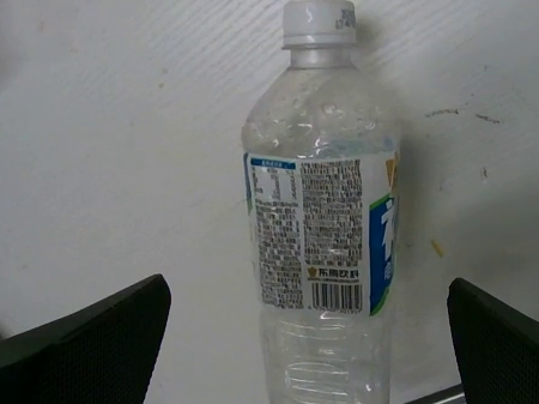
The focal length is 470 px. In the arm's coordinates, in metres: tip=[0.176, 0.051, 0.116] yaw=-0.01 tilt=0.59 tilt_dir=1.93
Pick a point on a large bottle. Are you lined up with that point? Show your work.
Large bottle: at (320, 134)
Going straight down, the gripper lands at: (337, 239)
Offset right in the image: about -0.008 m
Offset up in the image: about 0.041 m
Image right, in the arm's axes = (cos(yaw), sin(yaw)) = (cos(-0.01), sin(-0.01)) = (1.000, -0.010)
Image up, in the arm's axes = (-sin(yaw), cos(yaw)) = (0.010, 1.000)
Move = offset right * image right + offset up * image up = -0.008 * (1.000, -0.010) + 0.041 * (0.010, 1.000) = (-0.008, 0.041) m
Target = tip + move = (0.176, 0.051) + (-0.008, 0.041) = (0.168, 0.092) m
Distance to move = sqrt((-0.008)^2 + 0.041^2) = 0.042 m
Lined up (within 0.02 m)? 0.042 >= 0.02, so no
